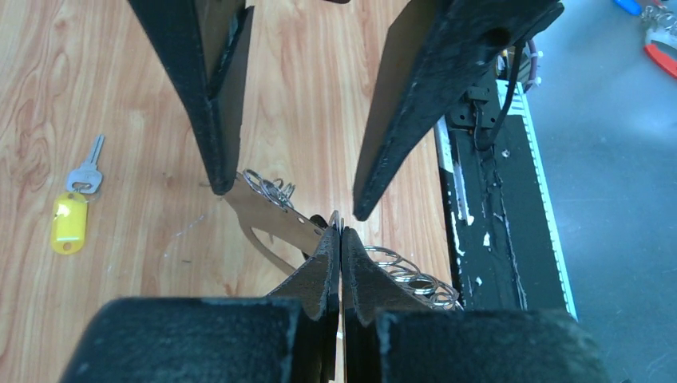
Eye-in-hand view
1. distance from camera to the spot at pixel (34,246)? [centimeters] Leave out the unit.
26.0
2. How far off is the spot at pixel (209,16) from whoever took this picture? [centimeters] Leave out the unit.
8.3
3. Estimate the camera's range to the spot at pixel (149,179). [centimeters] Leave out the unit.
29.4
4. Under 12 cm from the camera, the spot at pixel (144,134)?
No.
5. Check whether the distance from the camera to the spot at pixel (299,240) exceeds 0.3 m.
No.
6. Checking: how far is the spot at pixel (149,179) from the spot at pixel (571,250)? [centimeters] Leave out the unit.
43.2
